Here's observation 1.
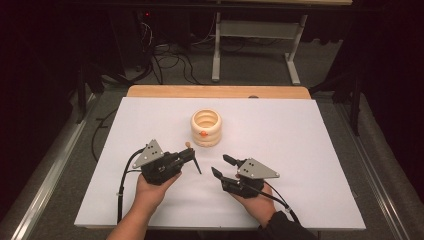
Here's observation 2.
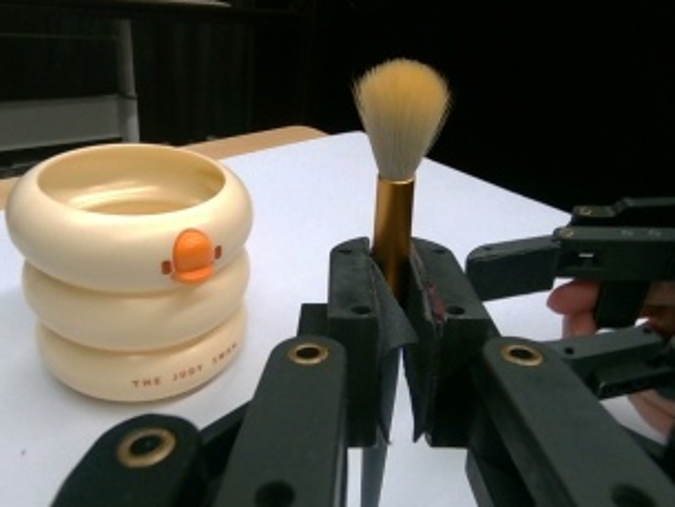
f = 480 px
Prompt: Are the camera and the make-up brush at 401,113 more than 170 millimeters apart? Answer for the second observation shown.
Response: No

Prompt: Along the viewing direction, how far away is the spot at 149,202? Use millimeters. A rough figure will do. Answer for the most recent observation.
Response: 253 millimeters

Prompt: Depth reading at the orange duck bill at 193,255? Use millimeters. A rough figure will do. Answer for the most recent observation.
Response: 190 millimeters

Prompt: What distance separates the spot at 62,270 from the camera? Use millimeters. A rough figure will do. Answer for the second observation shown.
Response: 186 millimeters

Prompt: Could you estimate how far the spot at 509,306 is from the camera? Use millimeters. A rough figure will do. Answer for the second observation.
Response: 349 millimeters

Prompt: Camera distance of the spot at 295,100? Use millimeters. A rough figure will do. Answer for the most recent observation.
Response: 1492 millimeters

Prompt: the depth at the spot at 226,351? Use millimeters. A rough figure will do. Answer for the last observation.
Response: 242 millimeters

